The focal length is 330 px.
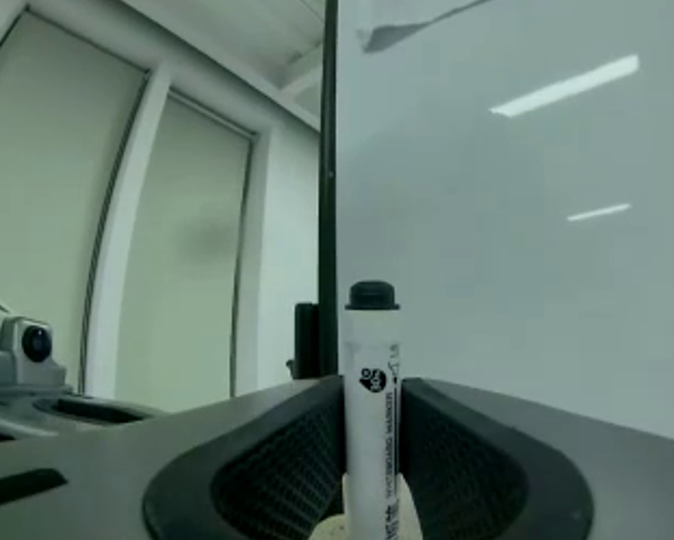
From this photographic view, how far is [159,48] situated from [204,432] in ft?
6.734

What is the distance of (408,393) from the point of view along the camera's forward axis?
4.08 inches

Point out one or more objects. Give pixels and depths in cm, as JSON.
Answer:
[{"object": "white marker", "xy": [371, 465], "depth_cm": 10.8}]

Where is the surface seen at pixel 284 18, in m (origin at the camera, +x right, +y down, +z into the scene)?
(-0.328, -1.388, 1.506)

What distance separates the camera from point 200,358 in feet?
6.326

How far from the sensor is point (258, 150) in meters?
2.110

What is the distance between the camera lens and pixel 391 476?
0.354 ft

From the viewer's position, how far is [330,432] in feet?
0.345

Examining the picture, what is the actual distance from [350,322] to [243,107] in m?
2.116

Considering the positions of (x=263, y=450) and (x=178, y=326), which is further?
(x=178, y=326)

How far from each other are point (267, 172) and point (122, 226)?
950 mm

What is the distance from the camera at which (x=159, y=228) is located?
169.5cm

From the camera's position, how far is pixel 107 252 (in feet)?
4.648

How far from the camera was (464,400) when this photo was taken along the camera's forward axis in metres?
0.091

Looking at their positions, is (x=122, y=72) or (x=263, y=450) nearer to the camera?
(x=263, y=450)

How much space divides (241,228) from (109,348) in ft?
3.448

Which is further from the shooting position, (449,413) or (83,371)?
(83,371)

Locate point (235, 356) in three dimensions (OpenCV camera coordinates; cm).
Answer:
(-66.3, 57.1, 212.9)
